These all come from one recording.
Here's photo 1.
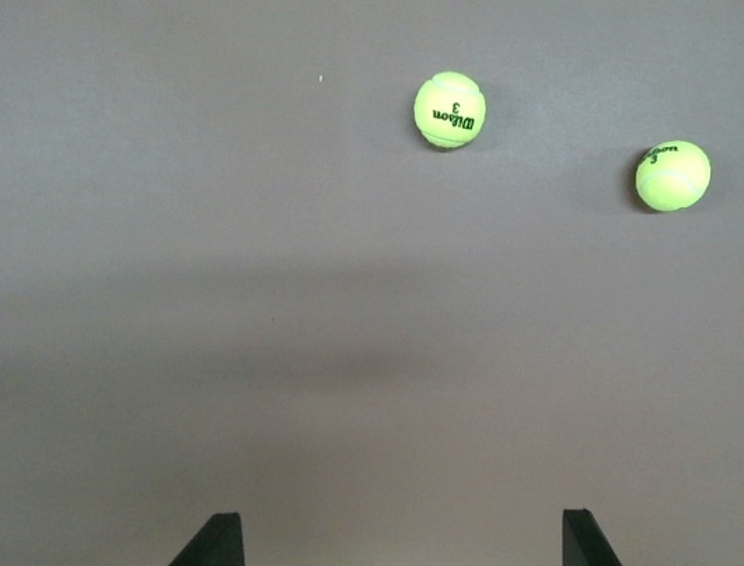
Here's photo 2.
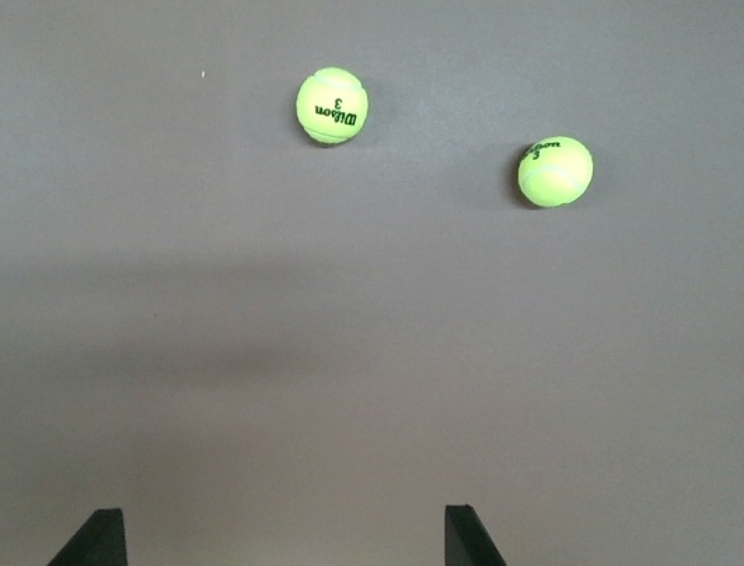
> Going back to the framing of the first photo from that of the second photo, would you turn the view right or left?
left
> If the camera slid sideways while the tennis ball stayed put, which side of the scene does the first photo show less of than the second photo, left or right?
right
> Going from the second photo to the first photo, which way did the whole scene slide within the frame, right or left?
right
